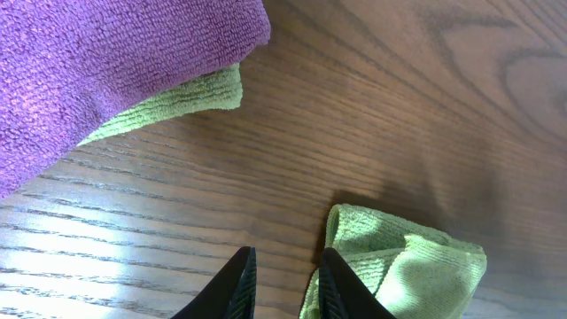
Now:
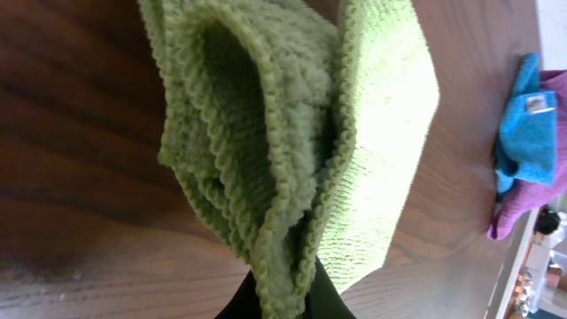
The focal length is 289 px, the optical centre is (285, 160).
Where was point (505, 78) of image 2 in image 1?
out of view
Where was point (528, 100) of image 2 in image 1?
out of view
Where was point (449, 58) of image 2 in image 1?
[528, 163]
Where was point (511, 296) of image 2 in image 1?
out of view
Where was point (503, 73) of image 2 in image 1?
out of view
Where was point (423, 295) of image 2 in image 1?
out of view
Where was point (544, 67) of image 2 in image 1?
out of view
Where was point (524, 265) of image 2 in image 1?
out of view
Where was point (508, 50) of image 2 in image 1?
out of view
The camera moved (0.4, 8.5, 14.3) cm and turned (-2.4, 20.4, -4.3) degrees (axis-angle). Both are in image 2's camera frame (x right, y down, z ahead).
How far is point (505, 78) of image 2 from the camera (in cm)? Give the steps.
In image 1: out of view, so can't triangulate
Depth ≈ 35.3 cm
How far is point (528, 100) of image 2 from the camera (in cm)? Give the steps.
In image 1: out of view, so can't triangulate
Depth ≈ 37.3 cm
